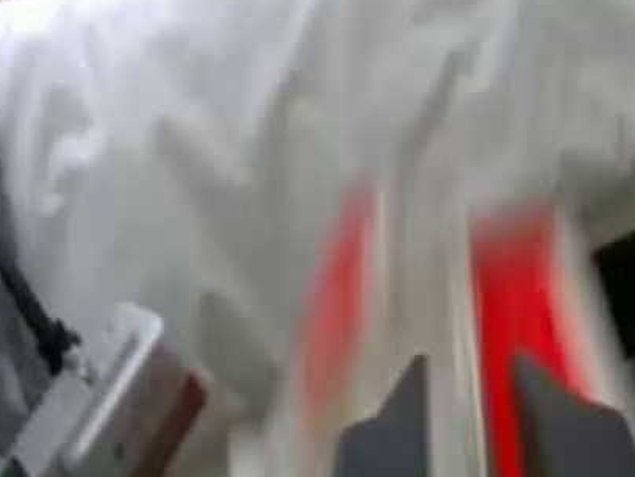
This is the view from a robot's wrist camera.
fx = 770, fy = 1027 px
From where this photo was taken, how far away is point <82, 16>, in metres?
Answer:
0.496 metres.
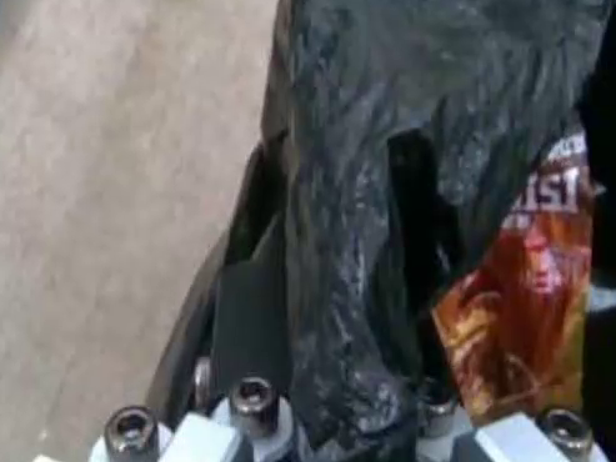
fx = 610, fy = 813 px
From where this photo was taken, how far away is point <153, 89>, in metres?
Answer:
0.498 metres.
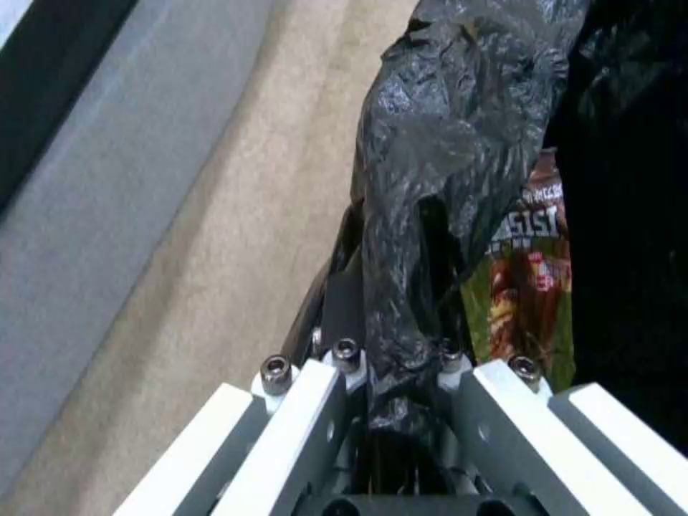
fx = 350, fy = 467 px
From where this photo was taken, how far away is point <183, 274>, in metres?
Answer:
0.471 metres.
